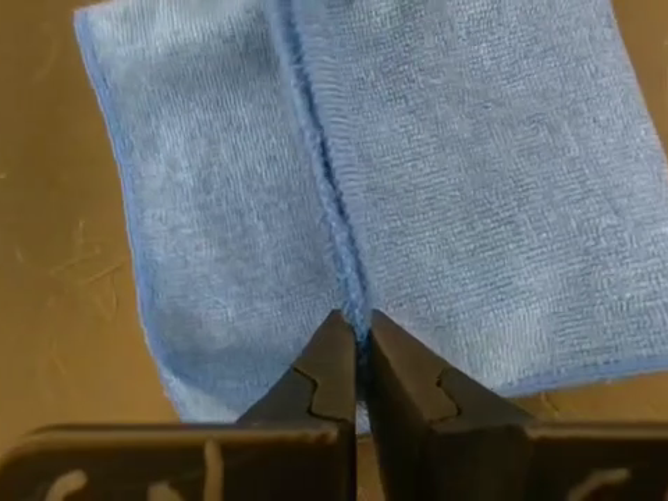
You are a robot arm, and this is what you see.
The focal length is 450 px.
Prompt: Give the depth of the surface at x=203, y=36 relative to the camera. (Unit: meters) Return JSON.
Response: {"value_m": 0.141}

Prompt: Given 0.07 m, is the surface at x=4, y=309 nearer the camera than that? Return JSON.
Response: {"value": false}

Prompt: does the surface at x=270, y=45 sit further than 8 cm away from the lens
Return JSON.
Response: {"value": true}

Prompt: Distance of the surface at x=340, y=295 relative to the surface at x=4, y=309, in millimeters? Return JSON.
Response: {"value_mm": 108}

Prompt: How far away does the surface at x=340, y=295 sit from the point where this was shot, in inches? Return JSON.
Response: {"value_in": 5.2}

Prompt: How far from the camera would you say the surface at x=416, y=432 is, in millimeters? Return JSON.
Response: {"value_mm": 63}

